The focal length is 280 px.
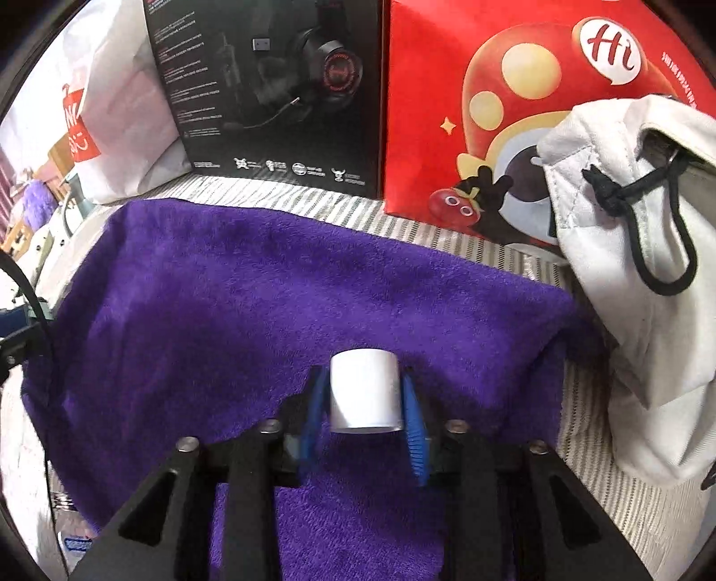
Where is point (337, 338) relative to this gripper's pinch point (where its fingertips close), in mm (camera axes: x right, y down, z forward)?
(-14, -20, 4)

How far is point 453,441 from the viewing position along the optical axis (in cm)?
7.2

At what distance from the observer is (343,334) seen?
134 millimetres

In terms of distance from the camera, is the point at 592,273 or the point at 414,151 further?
the point at 414,151

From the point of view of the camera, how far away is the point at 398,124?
133mm

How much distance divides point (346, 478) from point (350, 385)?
0.045m

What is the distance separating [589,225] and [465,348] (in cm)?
7.9

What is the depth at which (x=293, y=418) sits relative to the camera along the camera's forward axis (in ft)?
0.270

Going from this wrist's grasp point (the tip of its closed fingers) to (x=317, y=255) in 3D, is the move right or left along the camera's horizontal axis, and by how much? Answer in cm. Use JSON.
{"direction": "left", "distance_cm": 2.4}

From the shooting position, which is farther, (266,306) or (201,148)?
(201,148)

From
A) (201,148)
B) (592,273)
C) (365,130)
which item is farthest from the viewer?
(201,148)

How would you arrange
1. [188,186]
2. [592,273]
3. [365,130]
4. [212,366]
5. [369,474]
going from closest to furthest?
[592,273], [369,474], [212,366], [365,130], [188,186]

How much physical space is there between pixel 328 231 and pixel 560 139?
0.114 meters

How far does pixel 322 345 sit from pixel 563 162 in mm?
136

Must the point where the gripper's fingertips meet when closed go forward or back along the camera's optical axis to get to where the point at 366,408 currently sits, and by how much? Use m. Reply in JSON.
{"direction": "back", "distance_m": 0.036}

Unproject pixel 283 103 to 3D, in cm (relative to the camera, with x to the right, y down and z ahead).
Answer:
(-5.4, -13.6, 14.4)

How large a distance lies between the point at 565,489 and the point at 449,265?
99 mm

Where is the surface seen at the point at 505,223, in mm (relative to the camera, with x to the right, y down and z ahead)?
(84, -48, 143)

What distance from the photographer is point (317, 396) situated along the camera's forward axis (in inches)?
3.73

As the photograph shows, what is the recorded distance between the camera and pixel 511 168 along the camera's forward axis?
11.3 cm

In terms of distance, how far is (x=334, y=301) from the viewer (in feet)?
0.463

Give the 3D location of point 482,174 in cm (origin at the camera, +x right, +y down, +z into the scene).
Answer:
(6.3, -6.9, 12.5)

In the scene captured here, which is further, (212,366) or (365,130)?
(365,130)

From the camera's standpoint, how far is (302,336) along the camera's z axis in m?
0.135

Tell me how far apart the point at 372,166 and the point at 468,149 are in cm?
7.4

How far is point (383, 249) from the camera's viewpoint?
0.124 meters

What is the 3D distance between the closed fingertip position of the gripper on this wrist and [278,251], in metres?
0.081
